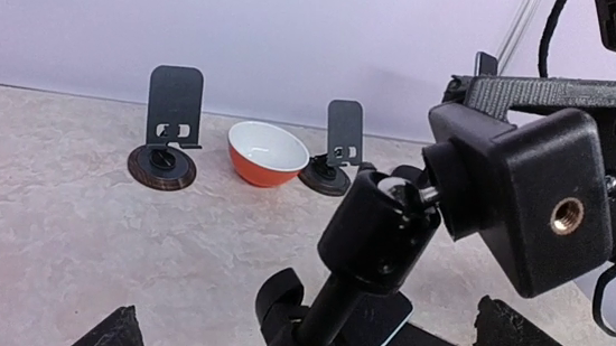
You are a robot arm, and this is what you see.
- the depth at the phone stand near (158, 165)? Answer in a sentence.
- The camera is 48.7 cm from the phone stand near (158, 165).
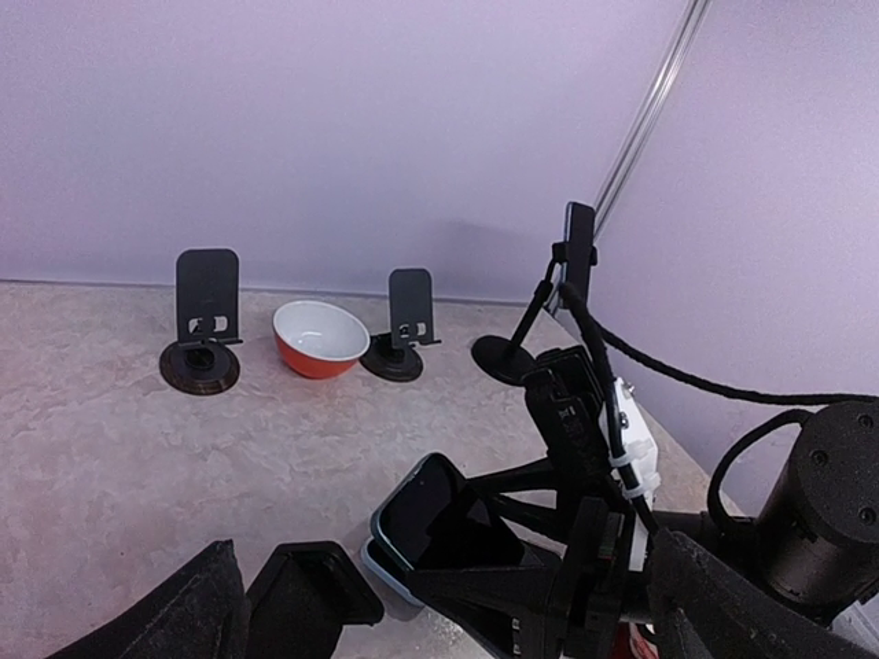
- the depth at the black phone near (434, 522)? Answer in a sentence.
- The camera is 23.9 cm from the black phone near (434, 522).
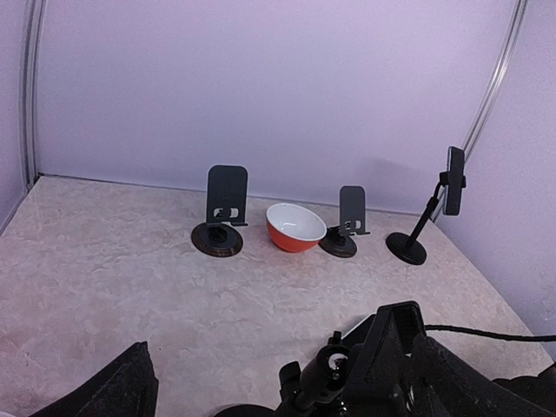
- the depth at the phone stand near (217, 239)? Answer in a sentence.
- The camera is 52.8 cm from the phone stand near (217, 239).
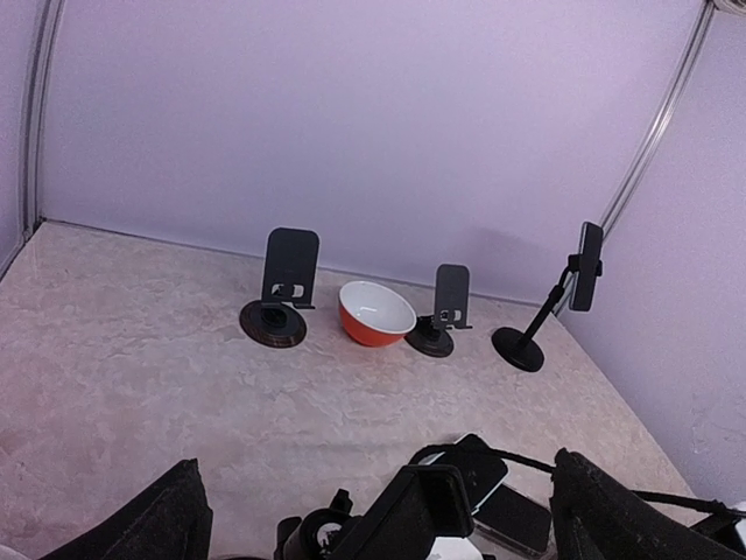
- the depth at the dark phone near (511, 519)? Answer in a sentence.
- The camera is 39.5 cm from the dark phone near (511, 519).
